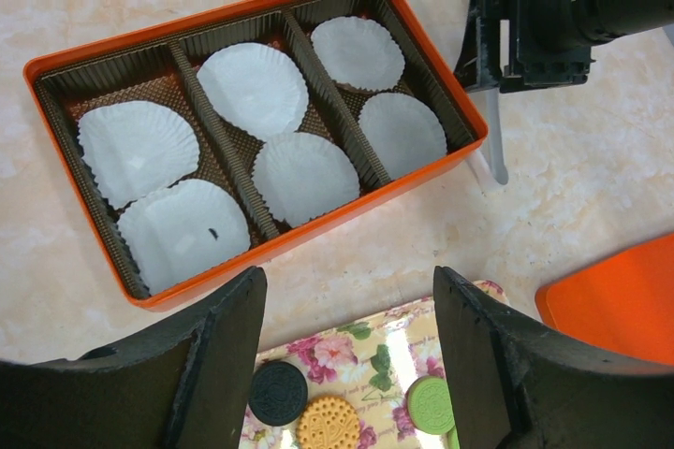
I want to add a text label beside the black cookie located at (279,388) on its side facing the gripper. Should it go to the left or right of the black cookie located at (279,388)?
right
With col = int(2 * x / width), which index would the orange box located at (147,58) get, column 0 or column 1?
column 0
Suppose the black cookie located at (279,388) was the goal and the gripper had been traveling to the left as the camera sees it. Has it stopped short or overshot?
stopped short
